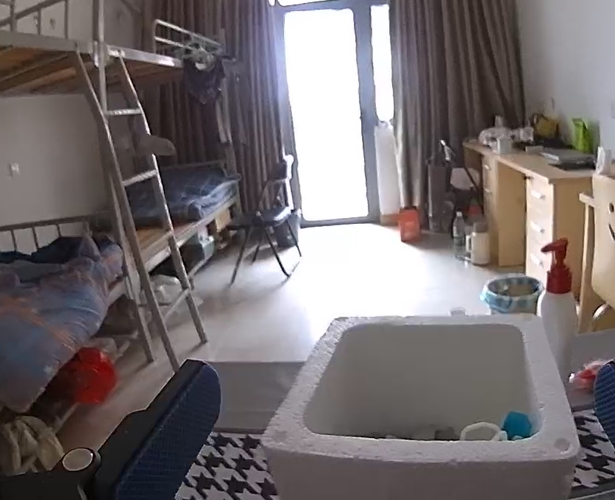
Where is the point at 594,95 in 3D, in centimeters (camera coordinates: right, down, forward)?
(163.8, -91.3, 214.8)

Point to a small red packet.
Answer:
(591, 377)

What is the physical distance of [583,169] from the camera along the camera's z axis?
1920 mm

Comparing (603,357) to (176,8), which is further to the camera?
(176,8)

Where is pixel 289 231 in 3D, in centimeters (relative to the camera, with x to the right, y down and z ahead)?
(-14.3, -14.2, 358.1)

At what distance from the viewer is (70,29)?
2.795 metres

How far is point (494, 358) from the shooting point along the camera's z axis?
1.121 ft

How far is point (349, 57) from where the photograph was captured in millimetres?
3751

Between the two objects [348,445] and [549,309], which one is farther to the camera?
[549,309]

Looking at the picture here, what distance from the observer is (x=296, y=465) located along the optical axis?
0.240 meters

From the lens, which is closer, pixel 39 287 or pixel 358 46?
pixel 39 287

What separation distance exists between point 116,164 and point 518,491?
6.090ft

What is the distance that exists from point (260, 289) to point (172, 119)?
1985 millimetres

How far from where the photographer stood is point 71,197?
9.855 ft

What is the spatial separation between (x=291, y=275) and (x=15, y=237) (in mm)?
1860

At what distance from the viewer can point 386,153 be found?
153.89 inches

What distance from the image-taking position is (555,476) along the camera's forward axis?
0.636 ft

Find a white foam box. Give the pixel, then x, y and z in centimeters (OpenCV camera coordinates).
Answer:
(425, 462), at (5.7, 11.1, 21.3)

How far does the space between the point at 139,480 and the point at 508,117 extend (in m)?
3.997
